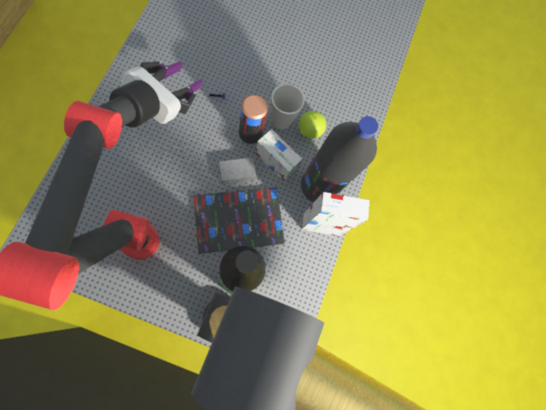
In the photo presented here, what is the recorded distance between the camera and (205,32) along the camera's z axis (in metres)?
0.955

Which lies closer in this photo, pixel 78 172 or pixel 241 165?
pixel 78 172

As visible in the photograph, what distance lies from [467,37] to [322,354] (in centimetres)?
225.8

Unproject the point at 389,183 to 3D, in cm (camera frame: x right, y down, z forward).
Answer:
(52.8, -9.9, 178.4)

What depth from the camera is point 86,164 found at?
1.709 feet

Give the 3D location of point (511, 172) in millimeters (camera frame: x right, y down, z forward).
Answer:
(1138, -153, 1878)

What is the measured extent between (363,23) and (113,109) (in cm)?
71.0

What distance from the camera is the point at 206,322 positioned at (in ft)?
1.936

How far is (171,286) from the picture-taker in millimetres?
801

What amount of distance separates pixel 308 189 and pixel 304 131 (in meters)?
0.139

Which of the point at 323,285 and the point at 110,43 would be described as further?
the point at 110,43

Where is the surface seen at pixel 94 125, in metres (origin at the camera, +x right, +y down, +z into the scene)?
(-0.259, -0.114, 0.570)

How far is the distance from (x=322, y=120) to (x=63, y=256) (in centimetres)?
61.8

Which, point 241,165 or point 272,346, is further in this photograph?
point 241,165

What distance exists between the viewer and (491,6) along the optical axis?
6.936 feet

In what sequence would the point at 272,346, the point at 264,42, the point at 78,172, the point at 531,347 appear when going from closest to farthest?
the point at 272,346 < the point at 78,172 < the point at 264,42 < the point at 531,347

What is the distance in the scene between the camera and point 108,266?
2.610 feet

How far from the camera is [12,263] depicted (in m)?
0.391

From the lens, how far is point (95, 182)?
0.833 m

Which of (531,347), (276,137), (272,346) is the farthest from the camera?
(531,347)

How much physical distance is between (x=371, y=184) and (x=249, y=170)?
3.420 ft

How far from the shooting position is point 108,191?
83.2 centimetres

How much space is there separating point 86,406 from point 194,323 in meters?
0.247
